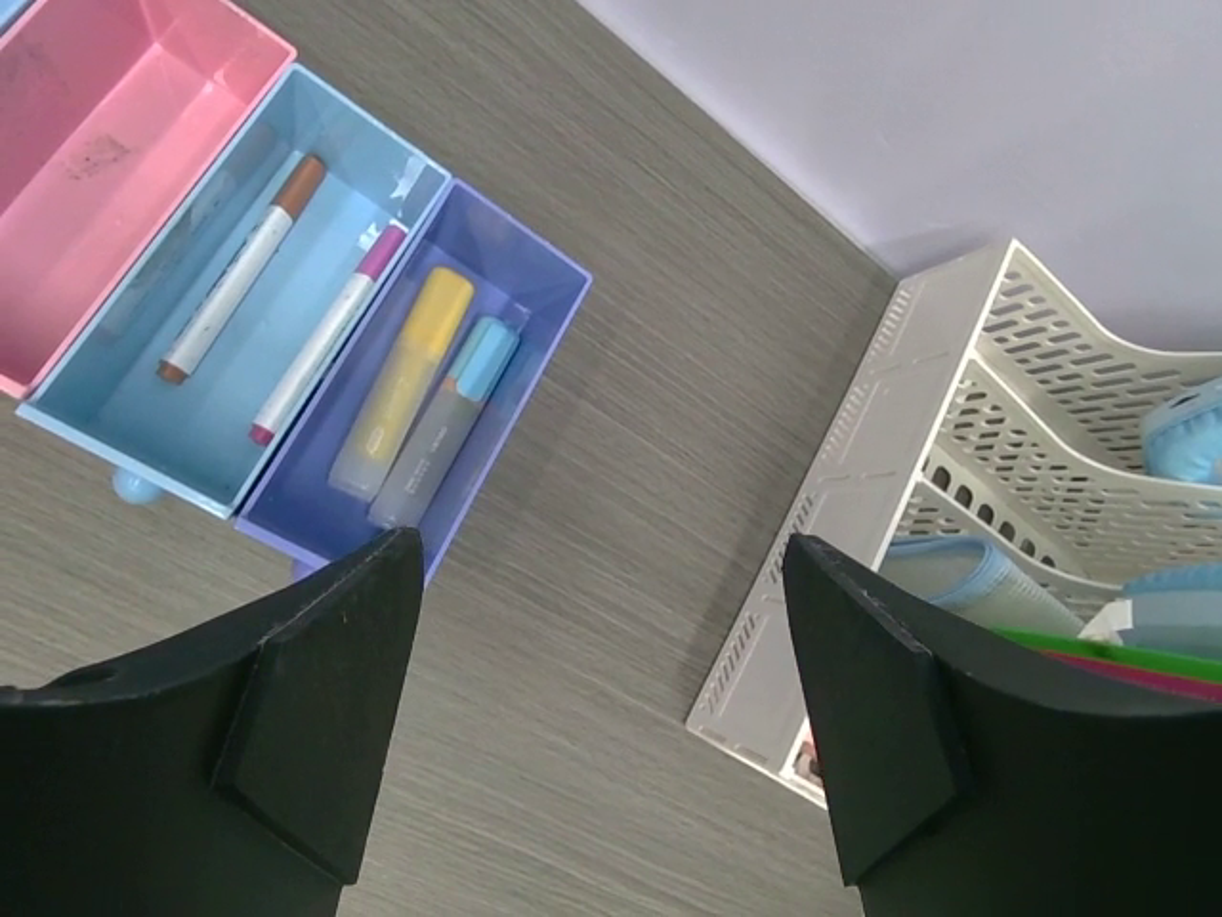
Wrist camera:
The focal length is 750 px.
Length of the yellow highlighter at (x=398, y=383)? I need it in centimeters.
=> 11.6 cm end to end.
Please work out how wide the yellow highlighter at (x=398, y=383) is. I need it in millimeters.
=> Just about 23 mm.
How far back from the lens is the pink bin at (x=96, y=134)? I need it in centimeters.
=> Maybe 32.5 cm.
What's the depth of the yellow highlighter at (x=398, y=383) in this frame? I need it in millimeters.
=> I'd say 349 mm.
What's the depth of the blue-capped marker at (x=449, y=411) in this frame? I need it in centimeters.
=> 36.0 cm, roughly.
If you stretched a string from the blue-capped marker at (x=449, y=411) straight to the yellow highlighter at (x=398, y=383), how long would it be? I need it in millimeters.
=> Estimated: 27 mm.
